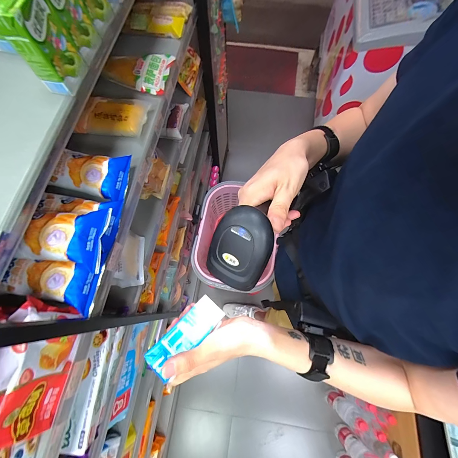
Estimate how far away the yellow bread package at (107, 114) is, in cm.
53.2
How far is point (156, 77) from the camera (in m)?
0.583
